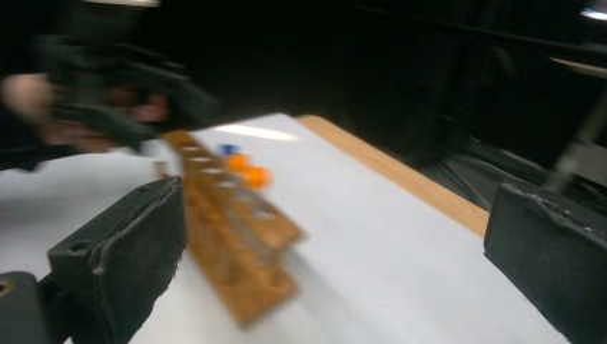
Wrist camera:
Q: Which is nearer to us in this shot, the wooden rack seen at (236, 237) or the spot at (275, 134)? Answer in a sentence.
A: In this photo, of the wooden rack seen at (236, 237) and the spot at (275, 134), the one closer to the camera is the wooden rack seen at (236, 237).
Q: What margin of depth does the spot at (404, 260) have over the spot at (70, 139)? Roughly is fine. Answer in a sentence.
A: The distance from the camera to the spot at (404, 260) minus the distance to the spot at (70, 139) comes out to 7 cm.
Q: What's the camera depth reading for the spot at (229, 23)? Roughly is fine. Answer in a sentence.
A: The range from the camera to the spot at (229, 23) is 119 cm.
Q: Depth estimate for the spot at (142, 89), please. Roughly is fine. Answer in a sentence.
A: Seen from the camera, the spot at (142, 89) lies at a depth of 29 cm.
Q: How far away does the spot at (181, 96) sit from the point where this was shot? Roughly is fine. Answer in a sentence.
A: The range from the camera to the spot at (181, 96) is 30 cm.
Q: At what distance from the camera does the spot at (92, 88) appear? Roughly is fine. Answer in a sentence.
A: Along the camera's viewing axis, the spot at (92, 88) is 23 cm out.
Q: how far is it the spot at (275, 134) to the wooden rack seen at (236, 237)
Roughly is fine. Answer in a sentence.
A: Between the spot at (275, 134) and the wooden rack seen at (236, 237), the distance is 30 cm.
